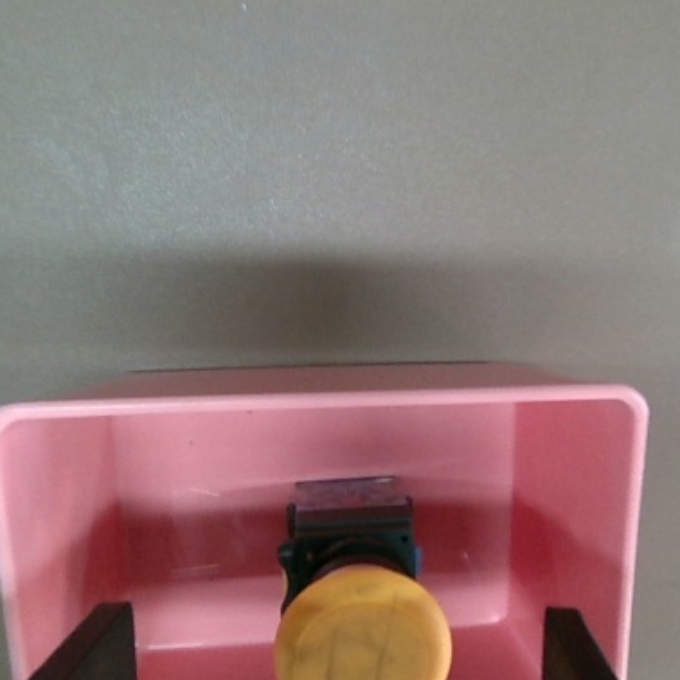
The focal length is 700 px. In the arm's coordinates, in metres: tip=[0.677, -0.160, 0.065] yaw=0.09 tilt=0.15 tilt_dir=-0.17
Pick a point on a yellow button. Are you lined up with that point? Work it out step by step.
Yellow button: pixel (364, 637)
Spot straight below the gripper: (345, 625)
Error right in the image: about 0.002 m
Error up in the image: about 0.007 m
Image right, in the arm's axes = (cos(yaw), sin(yaw)) = (cos(0.09), sin(0.09)) = (0.996, 0.090)
Image up, in the arm's axes = (-sin(yaw), cos(yaw)) = (-0.090, 0.996)
Move = error right * image right + error up * image up = 0.002 * (0.996, 0.090) + 0.007 * (-0.090, 0.996) = (0.001, 0.007) m
Goal = tip + move = (0.677, -0.160) + (0.001, 0.007) = (0.678, -0.153) m
Length of the move = sqrt(0.001^2 + 0.007^2) = 0.007 m
Lined up (within 0.02 m)? 0.007 < 0.02, so yes
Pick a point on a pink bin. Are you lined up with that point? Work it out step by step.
Pink bin: pixel (141, 490)
Spot straight below the gripper: (345, 625)
Error right in the image: about -0.057 m
Error up in the image: about 0.017 m
Image right, in the arm's axes = (cos(yaw), sin(yaw)) = (cos(0.09), sin(0.09)) = (0.996, 0.090)
Image up, in the arm's axes = (-sin(yaw), cos(yaw)) = (-0.090, 0.996)
Move = error right * image right + error up * image up = -0.057 * (0.996, 0.090) + 0.017 * (-0.090, 0.996) = (-0.058, 0.012) m
Goal = tip + move = (0.677, -0.160) + (-0.058, 0.012) = (0.619, -0.148) m
Length of the move = sqrt((-0.058)^2 + 0.012^2) = 0.059 m
Lined up (within 0.02 m)? 0.059 >= 0.02, so no
